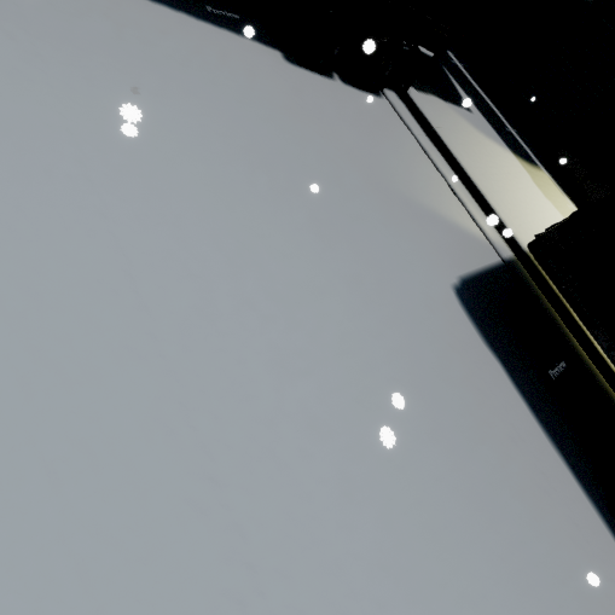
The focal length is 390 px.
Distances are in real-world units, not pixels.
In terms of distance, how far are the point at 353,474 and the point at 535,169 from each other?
31.8ft

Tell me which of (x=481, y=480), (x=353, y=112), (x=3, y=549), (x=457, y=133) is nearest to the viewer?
(x=3, y=549)

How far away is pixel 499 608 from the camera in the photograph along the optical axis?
12.6 ft

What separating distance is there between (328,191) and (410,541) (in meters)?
4.29

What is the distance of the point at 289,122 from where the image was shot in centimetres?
583

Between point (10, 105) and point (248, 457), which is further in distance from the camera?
point (10, 105)

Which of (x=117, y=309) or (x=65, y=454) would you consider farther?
(x=117, y=309)

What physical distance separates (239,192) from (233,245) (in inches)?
32.9

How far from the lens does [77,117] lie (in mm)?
3851

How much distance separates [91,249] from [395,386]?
3.42 meters

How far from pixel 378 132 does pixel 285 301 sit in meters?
4.67

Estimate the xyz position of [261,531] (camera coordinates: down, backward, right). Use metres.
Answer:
(1.72, -3.02, -0.36)

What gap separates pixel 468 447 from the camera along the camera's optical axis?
4607mm

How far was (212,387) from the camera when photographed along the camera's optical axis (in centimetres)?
332

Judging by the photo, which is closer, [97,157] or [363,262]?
[97,157]

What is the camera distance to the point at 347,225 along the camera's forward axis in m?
5.39

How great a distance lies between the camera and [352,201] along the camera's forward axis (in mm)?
5718

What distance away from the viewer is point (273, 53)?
6.60m

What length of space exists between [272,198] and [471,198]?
15.4 ft

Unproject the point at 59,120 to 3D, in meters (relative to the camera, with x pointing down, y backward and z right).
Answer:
(-1.90, -3.73, -2.52)

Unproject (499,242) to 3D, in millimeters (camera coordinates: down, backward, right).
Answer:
(-1232, -7406, 3561)

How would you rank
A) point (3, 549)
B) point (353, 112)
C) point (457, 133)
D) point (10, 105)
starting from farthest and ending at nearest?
point (457, 133), point (353, 112), point (10, 105), point (3, 549)

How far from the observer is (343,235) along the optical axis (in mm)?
5239
